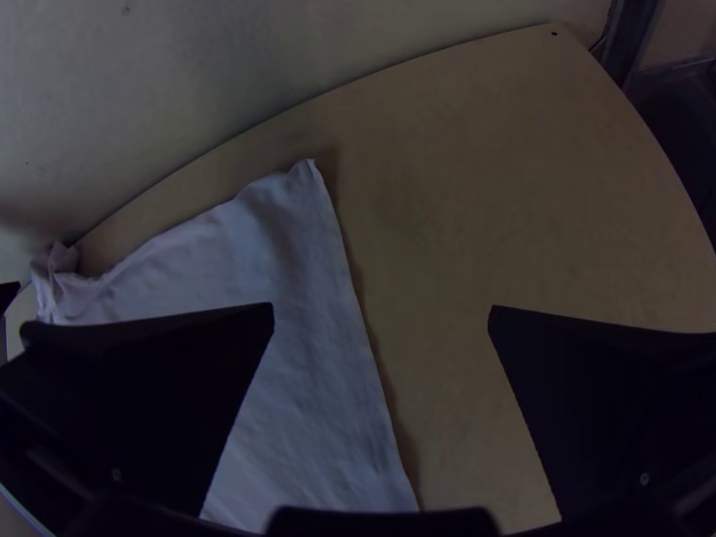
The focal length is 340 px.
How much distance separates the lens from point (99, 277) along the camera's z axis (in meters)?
0.350

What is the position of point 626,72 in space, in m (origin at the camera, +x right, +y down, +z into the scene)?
(0.427, -0.299, 0.347)

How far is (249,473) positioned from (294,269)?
0.609 ft

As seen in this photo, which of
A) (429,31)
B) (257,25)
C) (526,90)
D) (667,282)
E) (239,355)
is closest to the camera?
(239,355)

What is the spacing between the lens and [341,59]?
0.941ft

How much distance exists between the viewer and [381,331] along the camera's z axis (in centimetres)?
24.5

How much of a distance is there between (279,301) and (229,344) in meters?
0.188

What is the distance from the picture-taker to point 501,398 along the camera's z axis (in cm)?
21.0

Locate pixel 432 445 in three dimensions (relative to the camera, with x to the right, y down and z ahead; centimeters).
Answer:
(5.0, 12.8, 21.7)

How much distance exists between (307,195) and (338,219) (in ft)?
0.107

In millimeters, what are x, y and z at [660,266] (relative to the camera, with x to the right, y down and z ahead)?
(232, 7, 188)

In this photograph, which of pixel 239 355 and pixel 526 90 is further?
pixel 526 90

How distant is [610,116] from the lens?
0.220 metres

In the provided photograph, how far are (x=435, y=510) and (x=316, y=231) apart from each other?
0.239 metres

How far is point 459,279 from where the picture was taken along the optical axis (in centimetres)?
23.6

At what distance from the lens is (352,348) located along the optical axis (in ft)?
0.810

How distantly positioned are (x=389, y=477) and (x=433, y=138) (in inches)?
10.63

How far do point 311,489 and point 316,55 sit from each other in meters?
0.380

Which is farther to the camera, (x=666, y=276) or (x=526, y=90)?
(x=526, y=90)

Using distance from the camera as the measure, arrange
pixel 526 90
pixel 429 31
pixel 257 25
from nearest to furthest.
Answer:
pixel 257 25 → pixel 526 90 → pixel 429 31

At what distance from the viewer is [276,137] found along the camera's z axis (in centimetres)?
31.2

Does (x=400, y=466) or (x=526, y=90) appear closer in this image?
(x=400, y=466)

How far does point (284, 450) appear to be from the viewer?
0.243m
